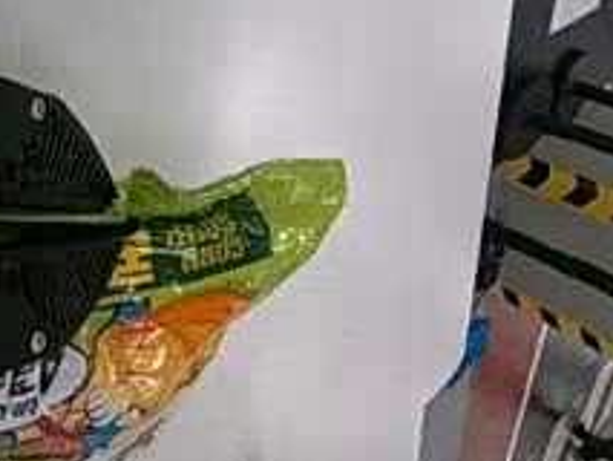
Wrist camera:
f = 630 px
The distance from the camera to the green bag at (x=188, y=329) is 9 inches.
The distance from the camera to the spot at (x=556, y=292) is 102 inches.
The distance from the camera to the spot at (x=33, y=283) is 6 inches.
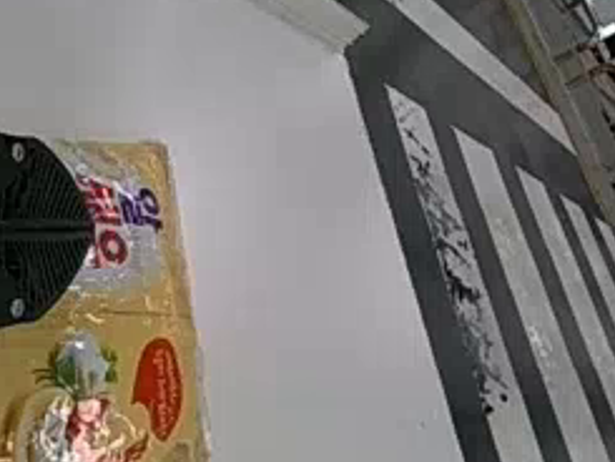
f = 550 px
The distance from the camera to the spot at (x=330, y=89) is 24 inches.
The distance from the camera to the spot at (x=322, y=415) is 16 inches.
The distance from the camera to the spot at (x=520, y=310) is 117 inches.
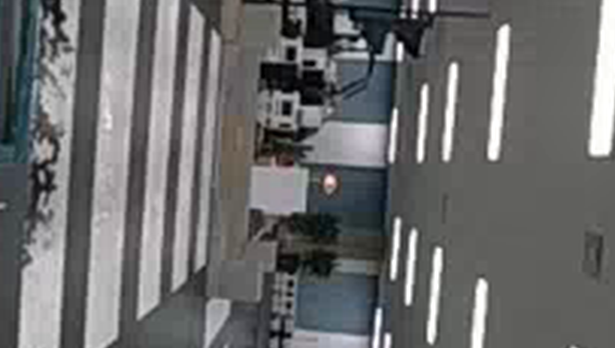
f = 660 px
The distance from the camera to the crate at (x=4, y=113) is 15 inches.
The distance from the camera to the spot at (x=277, y=34) is 268 inches.
The distance from the camera to the spot at (x=483, y=222) is 268 inches.
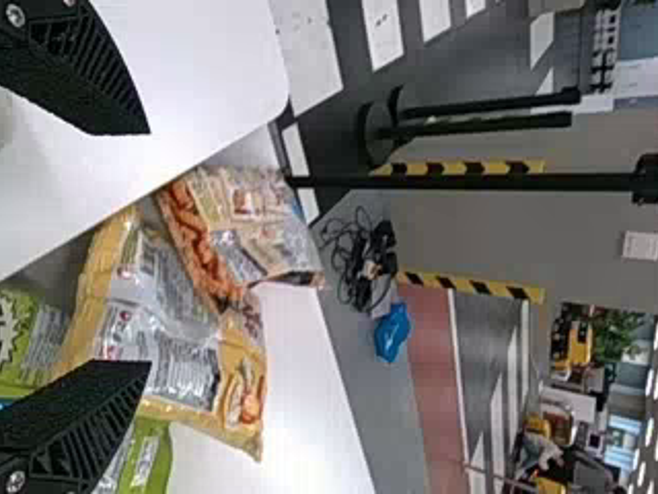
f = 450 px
The distance from the camera to the orange bag at (x=202, y=237) is 17 inches.
The distance from the camera to the spot at (x=418, y=420) is 134 inches.
The distance from the camera to the spot at (x=554, y=429) is 350 inches.
